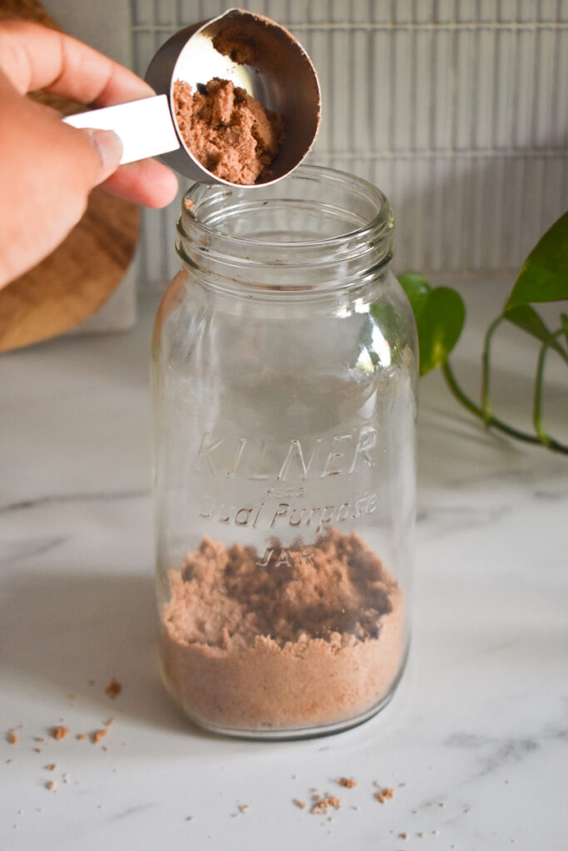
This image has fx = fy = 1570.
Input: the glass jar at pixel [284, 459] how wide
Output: about 102 mm
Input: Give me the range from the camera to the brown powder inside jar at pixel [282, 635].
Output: about 621 mm
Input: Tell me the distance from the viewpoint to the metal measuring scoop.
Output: about 613 mm
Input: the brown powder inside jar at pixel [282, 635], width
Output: about 98 mm
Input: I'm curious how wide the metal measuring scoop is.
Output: about 67 mm
